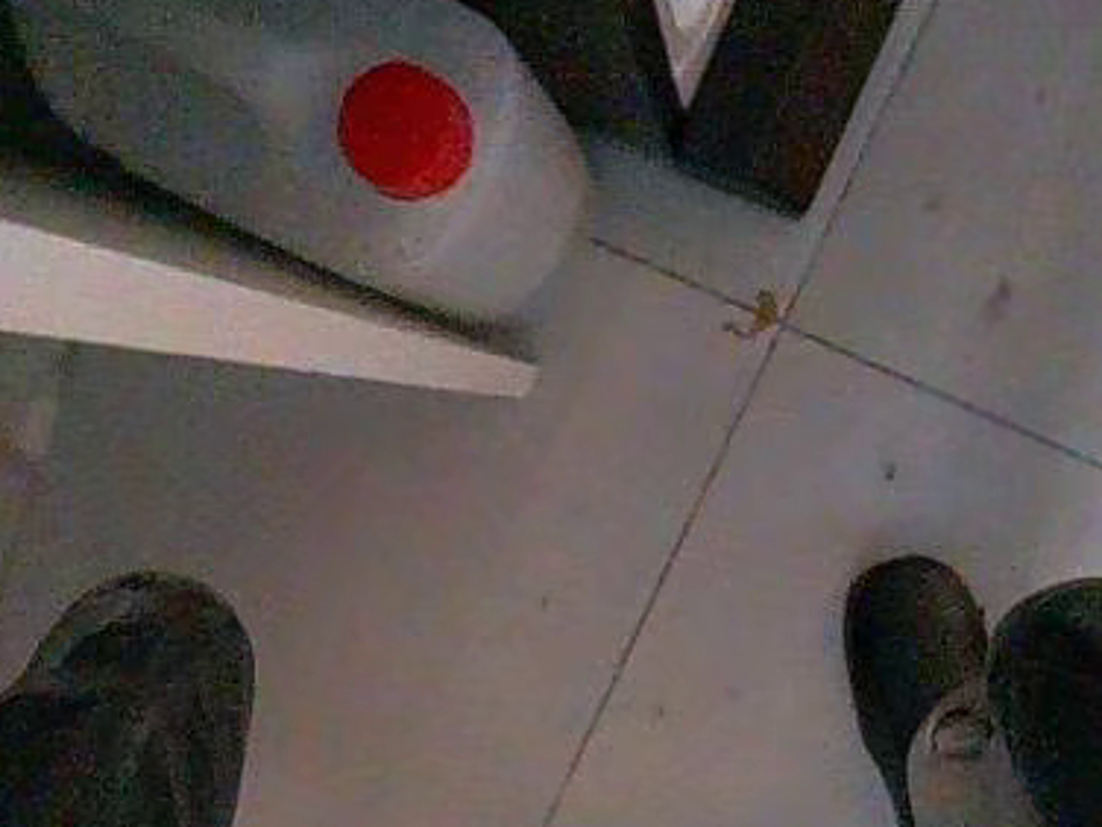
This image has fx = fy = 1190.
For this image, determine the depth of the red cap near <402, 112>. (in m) 0.377 m.
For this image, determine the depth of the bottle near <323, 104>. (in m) 0.378 m.
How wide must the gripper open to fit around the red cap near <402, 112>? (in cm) 4.4 cm.
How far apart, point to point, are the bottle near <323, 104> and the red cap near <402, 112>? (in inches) 1.0 in.
